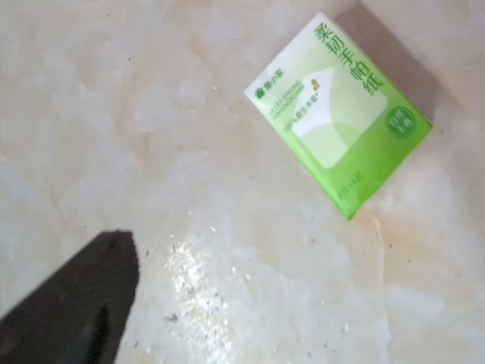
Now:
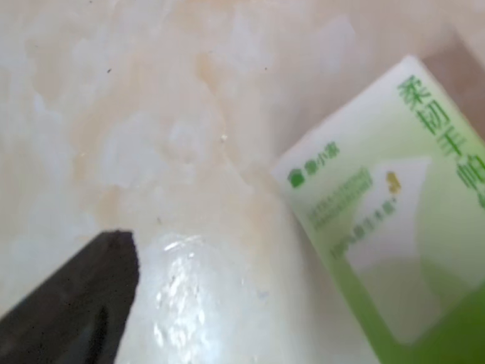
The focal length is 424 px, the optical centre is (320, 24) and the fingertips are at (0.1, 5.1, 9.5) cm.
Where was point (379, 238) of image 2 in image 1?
[310, 116]
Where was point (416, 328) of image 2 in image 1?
[334, 158]
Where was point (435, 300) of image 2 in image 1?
[343, 142]
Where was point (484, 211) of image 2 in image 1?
[366, 90]
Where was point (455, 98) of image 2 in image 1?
[353, 34]
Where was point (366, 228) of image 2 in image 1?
[302, 112]
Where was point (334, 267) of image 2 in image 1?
[286, 137]
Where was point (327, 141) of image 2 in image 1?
[276, 69]
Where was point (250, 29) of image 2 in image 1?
[223, 15]
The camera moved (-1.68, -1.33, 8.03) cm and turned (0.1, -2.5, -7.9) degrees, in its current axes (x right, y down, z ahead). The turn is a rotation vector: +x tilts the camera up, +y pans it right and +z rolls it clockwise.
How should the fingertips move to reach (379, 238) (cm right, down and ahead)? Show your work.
In image 1: (310, 116)
Lens distortion: small
Corrected for the turn = (310, 116) rotated by (-0.1, 2.5, 7.9) degrees = (316, 116)
Parallax in y = 116 - 238 = -122 px
Pixels from centre = 116 - 24 = 92 px
Depth = (focal length * move down - pixels from centre * move ahead) / parallax = (424 * (-1.33) - 92 * 8.03) / (-122) = (-563.92 - 738.76) / (-122) = -1302.68 / (-122) = 10.7 cm
Right of the camera: about 1.5 cm
Down from the camera: about 5.1 cm
Offset = (right, down, depth) - fingertips = (1.5, 5.1, 10.7) - (0.1, 5.1, 9.5) = (1.4, 0.0, 1.2) cm
Is that point where the fingertips would close? maybe
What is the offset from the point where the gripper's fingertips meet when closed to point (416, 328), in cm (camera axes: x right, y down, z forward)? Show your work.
In image 1: (334, 158)
Lens distortion: small
Corrected for the turn = (334, 158) rotated by (-0.1, 2.5, 7.9) degrees = (334, 161)
Parallax in y = 161 - 328 = -167 px
Pixels from centre = 161 - 24 = 137 px
Depth = (focal length * move down - pixels from centre * move ahead) / parallax = (424 * (-1.33) - 137 * 8.03) / (-167) = (-563.92 - 1100.11) / (-167) = -1664.03 / (-167) = 10.0 cm
Right of the camera: about 2.3 cm
Down from the camera: about 6.7 cm
Offset = (right, down, depth) - fingertips = (2.3, 6.7, 10.0) - (0.1, 5.1, 9.5) = (2.2, 1.6, 0.5) cm
Is that point where the fingertips would close? maybe
